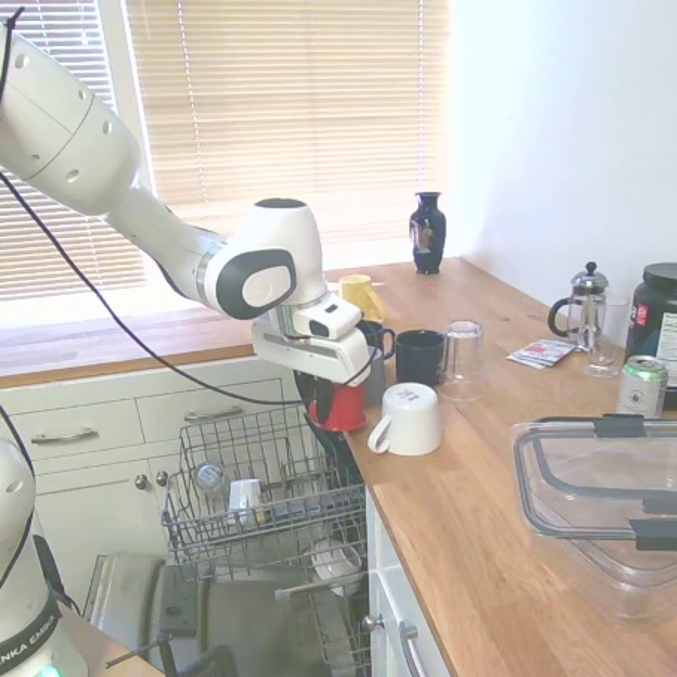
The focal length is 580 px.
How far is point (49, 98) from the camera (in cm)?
50.6
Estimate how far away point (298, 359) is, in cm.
86.2
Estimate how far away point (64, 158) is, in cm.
53.0
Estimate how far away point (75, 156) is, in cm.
53.2
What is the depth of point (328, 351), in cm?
81.8
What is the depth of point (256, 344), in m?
0.907
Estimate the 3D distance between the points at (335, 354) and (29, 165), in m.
0.430
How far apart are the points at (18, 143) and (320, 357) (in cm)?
44.9
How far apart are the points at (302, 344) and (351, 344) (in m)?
0.088
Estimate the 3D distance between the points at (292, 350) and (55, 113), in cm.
44.2
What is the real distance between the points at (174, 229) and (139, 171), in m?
0.159
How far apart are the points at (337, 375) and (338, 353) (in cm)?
4.0
